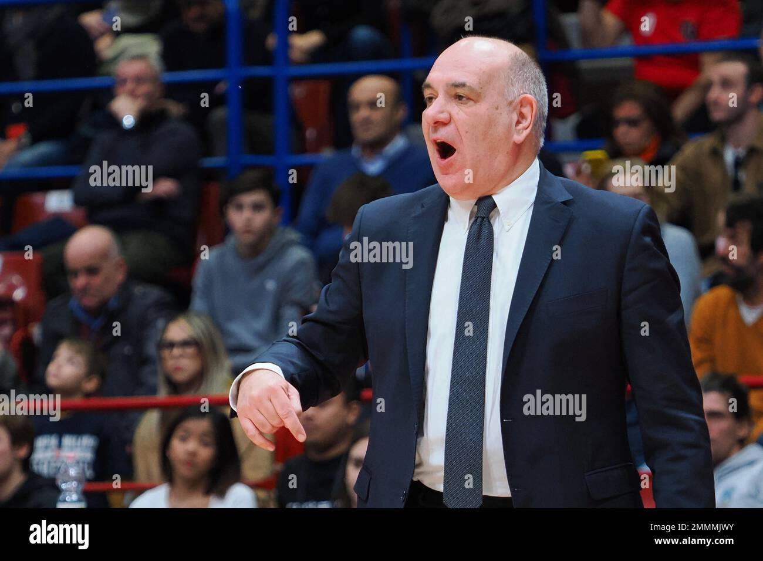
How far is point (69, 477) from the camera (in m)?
7.45
